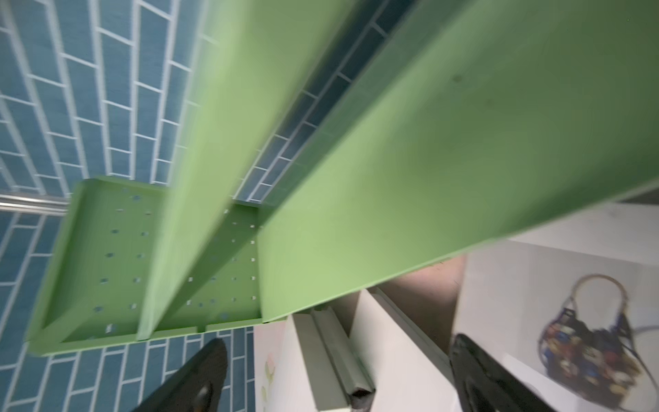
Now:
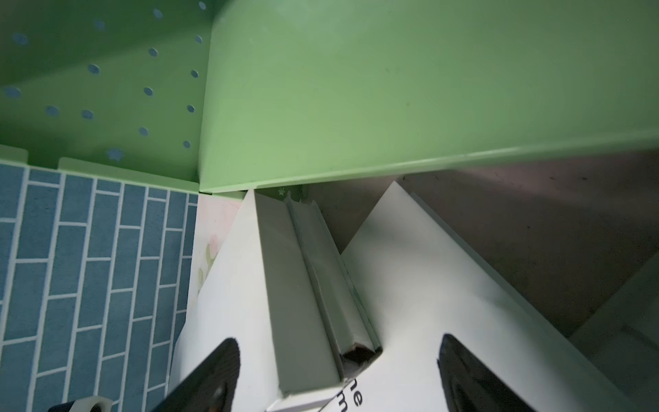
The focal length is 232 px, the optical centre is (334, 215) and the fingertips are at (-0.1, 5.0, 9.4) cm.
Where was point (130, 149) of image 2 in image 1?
[230, 311]
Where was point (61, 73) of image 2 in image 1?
[203, 286]
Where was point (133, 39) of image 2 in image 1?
[226, 258]
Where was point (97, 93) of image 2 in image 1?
[215, 289]
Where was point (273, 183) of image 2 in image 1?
[310, 305]
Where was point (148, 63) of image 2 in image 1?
[233, 265]
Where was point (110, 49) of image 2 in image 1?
[219, 267]
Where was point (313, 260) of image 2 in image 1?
[330, 346]
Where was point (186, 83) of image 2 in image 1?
[249, 266]
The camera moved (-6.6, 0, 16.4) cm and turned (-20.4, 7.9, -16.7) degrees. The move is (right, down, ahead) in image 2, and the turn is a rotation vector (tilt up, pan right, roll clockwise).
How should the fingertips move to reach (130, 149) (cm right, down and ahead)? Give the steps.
Match in image 1: (230, 311)
Lens distortion: small
Corrected for the turn = (230, 311) rotated by (20.4, -7.9, 16.7) degrees = (184, 190)
Disparity in x = 184 − 130 = 54 px
Pixels from centre = 184 − 334 = -150 px
Depth = (focal length × move right − pixels from centre × move ahead) / disparity = (232 × (-6.6) − (-150) × 16.4) / 54 = (-1531.2 − (-2460)) / 54 = 928.8 / 54 = 17.2 cm
Right of the camera ≈ -15.2 cm
Down from the camera ≈ -4.6 cm
From the fingertips = (right, down, depth) − fingertips = (-15.2, -4.6, 17.2) − (-0.1, 5.0, 9.4) = (-15.1, -9.6, 7.8) cm
Between the fingers? no
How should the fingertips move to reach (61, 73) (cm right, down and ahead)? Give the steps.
Match in image 1: (203, 286)
Lens distortion: small
Corrected for the turn = (203, 286) rotated by (20.4, -7.9, 16.7) degrees = (155, 157)
Disparity in x = 155 − 61 = 94 px
Pixels from centre = 155 − 334 = -179 px
Depth = (focal length × move right − pixels from centre × move ahead) / disparity = (232 × (-6.6) − (-179) × 16.4) / 94 = (-1531.2 − (-2935.6)) / 94 = 1404.4 / 94 = 14.9 cm
Right of the camera ≈ -17.5 cm
Down from the camera ≈ -8.5 cm
From the fingertips = (right, down, depth) − fingertips = (-17.5, -8.5, 14.9) − (-0.1, 5.0, 9.4) = (-17.4, -13.5, 5.5) cm
Between the fingers? no
